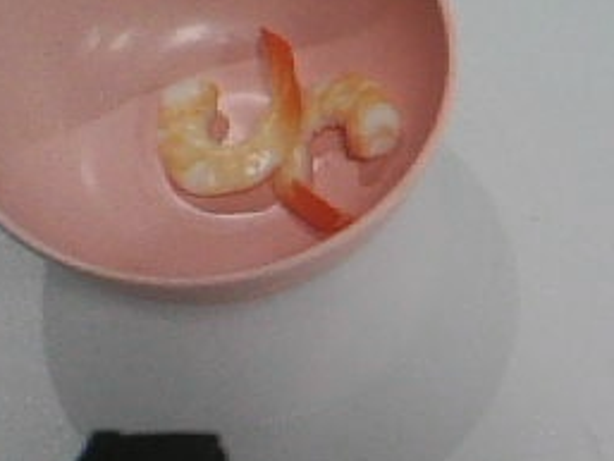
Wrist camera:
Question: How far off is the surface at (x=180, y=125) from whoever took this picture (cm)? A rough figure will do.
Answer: 35 cm

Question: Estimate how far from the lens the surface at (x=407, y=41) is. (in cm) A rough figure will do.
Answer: 34 cm

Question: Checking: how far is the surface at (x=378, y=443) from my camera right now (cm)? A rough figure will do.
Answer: 33 cm

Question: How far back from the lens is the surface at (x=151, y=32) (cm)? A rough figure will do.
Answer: 36 cm

